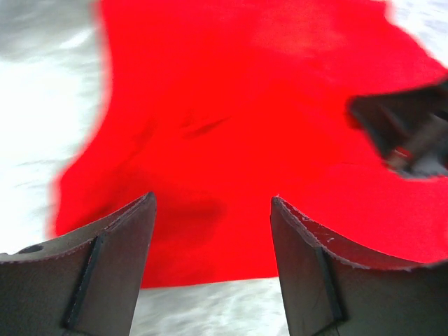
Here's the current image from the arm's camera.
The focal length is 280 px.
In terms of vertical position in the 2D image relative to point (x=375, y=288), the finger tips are further up.
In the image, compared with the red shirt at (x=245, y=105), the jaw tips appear lower.
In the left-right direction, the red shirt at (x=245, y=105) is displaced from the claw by 2.5 centimeters right.
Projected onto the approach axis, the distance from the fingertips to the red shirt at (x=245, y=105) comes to 12.6 centimeters.
